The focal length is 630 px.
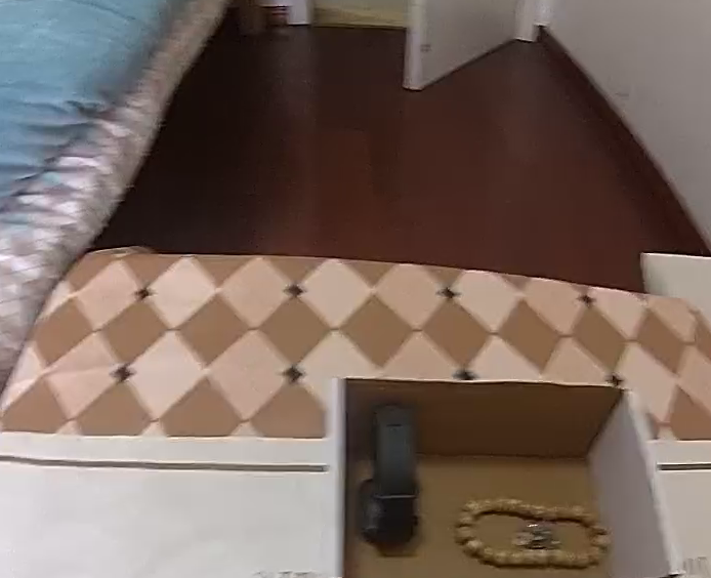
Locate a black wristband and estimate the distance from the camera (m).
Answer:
(389, 489), 0.317 m

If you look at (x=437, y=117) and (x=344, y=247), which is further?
(x=437, y=117)

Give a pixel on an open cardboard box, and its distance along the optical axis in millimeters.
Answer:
(635, 480), 325 millimeters

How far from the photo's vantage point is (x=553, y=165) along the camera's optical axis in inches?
62.65

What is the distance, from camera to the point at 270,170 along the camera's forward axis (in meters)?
1.47

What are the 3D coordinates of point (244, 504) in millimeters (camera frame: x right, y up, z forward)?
(-65, -128, 355)

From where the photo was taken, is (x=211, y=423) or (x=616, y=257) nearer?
(x=211, y=423)

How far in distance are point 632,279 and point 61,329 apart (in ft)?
3.87

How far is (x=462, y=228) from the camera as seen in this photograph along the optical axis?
135.2 cm

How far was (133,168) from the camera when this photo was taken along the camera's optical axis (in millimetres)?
730

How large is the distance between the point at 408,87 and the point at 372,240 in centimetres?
78.5

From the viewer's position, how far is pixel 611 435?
36.2 centimetres

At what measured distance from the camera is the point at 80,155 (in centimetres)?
64.1

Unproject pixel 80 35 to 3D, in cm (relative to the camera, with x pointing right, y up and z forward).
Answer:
(-28.3, 29.2, 60.6)

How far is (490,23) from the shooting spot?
2.07 metres

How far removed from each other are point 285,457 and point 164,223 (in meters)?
1.02

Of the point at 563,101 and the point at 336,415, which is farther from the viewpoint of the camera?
the point at 563,101

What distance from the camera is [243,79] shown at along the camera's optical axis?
6.140 feet

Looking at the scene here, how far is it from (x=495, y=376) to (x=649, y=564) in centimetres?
18.3

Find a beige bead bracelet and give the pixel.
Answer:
(532, 533)
